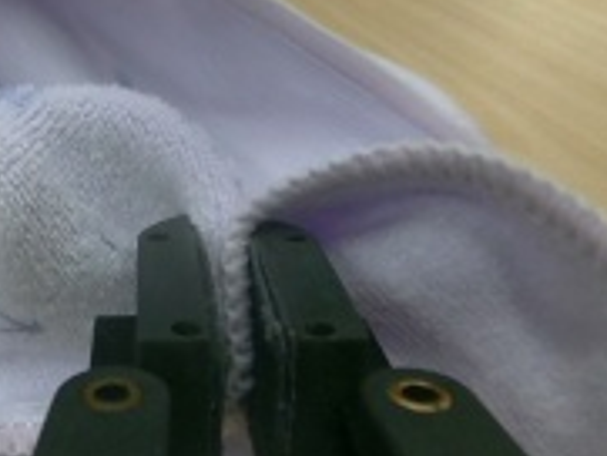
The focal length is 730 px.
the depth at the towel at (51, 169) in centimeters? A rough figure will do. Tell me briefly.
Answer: Roughly 11 cm.
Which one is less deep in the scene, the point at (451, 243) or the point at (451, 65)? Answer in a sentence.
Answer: I'd say the point at (451, 243).
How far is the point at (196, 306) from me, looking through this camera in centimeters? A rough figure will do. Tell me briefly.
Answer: Maybe 8 cm.
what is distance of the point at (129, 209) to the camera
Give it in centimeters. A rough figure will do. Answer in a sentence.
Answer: I'd say 11 cm.
